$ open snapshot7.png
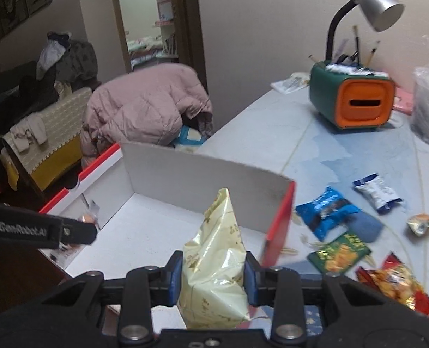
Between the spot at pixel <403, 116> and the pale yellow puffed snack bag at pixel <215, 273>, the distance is 83.4 cm.
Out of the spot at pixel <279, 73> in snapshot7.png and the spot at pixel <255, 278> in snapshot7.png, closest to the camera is the spot at pixel <255, 278> in snapshot7.png.
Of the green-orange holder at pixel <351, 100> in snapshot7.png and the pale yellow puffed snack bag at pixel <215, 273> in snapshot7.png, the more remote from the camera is the green-orange holder.
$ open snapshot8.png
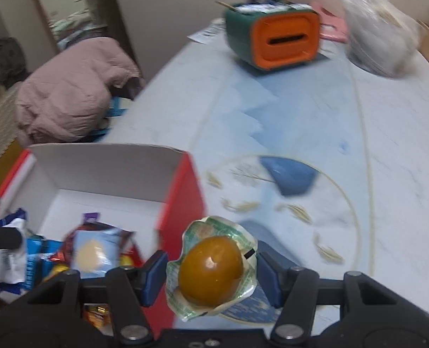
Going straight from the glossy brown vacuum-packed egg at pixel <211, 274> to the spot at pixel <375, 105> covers 50.8 cm.
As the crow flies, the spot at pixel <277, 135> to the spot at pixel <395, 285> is 29.2 cm.
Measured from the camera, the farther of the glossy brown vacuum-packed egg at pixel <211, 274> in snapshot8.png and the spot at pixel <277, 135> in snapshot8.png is the spot at pixel <277, 135> in snapshot8.png.
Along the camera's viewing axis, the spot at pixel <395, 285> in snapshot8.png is 24.2 cm out.
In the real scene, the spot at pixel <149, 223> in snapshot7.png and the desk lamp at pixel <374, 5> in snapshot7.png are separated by 78.8 cm, point to point.
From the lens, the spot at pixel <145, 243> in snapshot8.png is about 32.8 cm away.
